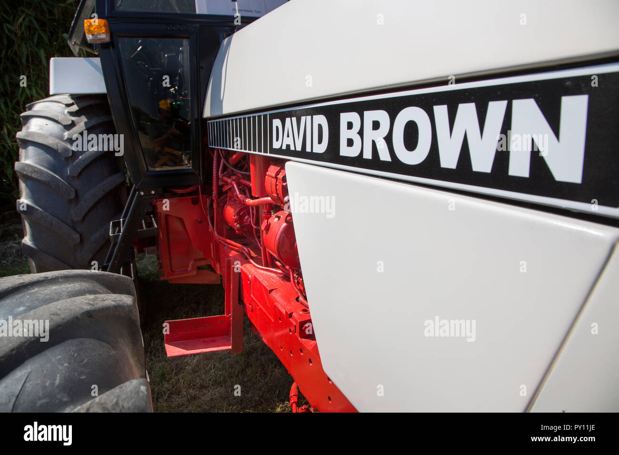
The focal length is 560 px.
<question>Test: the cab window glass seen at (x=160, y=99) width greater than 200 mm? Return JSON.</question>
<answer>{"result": true}</answer>
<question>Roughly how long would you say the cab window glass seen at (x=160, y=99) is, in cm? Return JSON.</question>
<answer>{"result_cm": 87.0}</answer>
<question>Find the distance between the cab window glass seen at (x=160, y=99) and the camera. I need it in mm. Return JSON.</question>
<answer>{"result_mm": 3646}</answer>
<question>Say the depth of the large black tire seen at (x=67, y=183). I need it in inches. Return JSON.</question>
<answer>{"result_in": 141.6}</answer>
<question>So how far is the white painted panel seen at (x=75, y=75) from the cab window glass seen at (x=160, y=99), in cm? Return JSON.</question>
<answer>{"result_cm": 75.4}</answer>
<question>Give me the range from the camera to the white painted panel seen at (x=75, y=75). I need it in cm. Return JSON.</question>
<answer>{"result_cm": 391.5}</answer>
